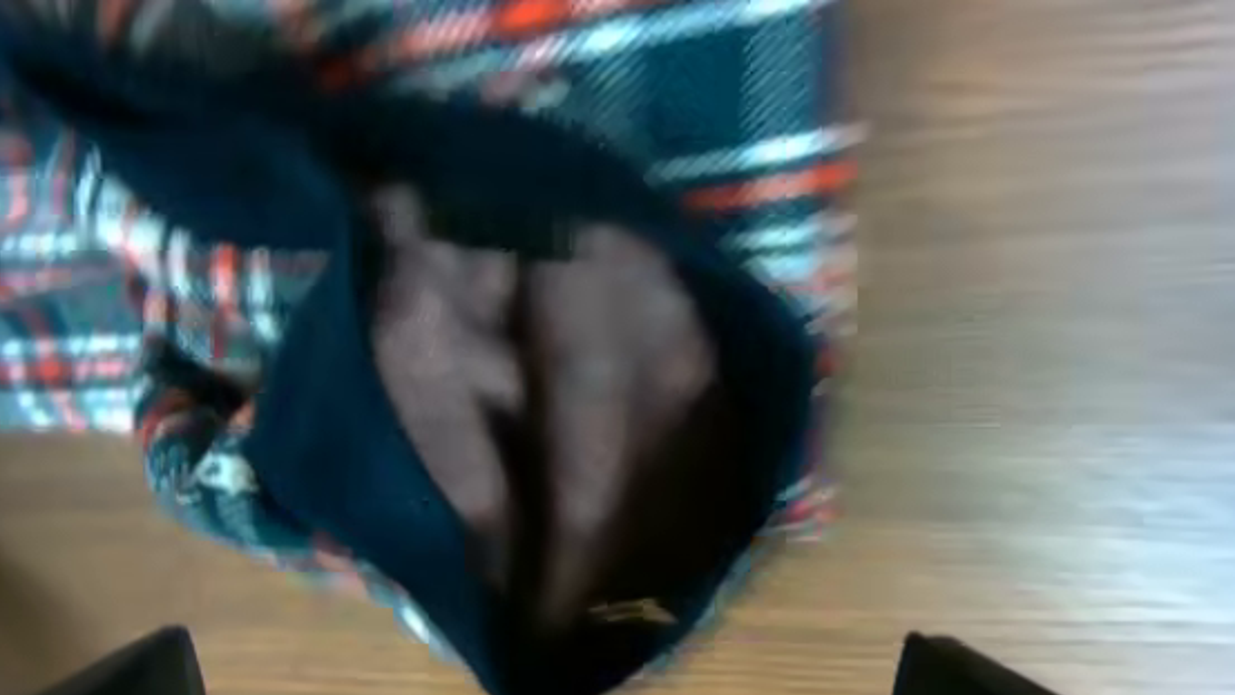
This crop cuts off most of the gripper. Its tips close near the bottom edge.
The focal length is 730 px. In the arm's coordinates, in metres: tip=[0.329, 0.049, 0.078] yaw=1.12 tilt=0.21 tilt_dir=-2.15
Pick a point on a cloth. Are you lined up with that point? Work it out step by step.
Cloth: at (525, 425)
Spot straight below the gripper: (639, 413)
Offset right in the picture ≈ -0.027 m
Offset up in the picture ≈ -0.004 m
Picture right, in the arm's axes = (cos(yaw), sin(yaw)) = (cos(1.12), sin(1.12)) = (0.436, 0.900)
Picture up, in the arm's axes = (-sin(yaw), cos(yaw)) = (-0.900, 0.436)
Move = offset right × picture right + offset up × picture up = -0.027 × (0.436, 0.900) + (-0.004) × (-0.900, 0.436) = (-0.008, -0.026) m
New position = tip + move = (0.329, 0.049) + (-0.008, -0.026) = (0.321, 0.023) m
Distance to move = √((-0.008)² + (-0.026)²) = 0.027 m
Lined up (within 0.02 m)? 0.027 ≥ 0.02, so no
